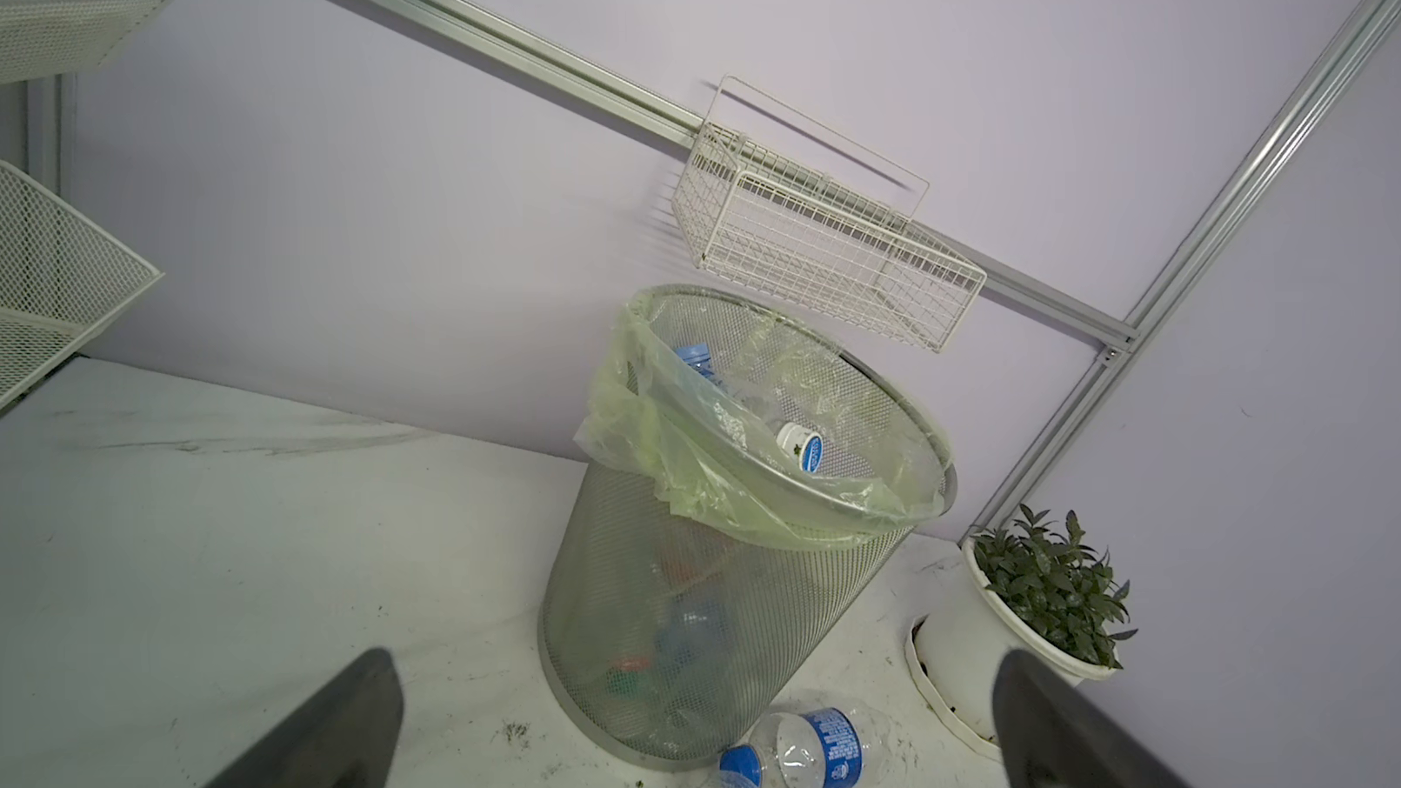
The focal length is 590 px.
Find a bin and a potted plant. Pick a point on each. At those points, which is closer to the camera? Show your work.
Bin: at (720, 552), depth ≈ 35.8 cm
Potted plant: at (1039, 596), depth ≈ 59.2 cm
Depths: 35.8 < 59.2
Closer to the camera: bin
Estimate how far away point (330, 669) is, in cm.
41.5
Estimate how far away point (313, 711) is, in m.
0.08
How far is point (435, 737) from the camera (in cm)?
40.7
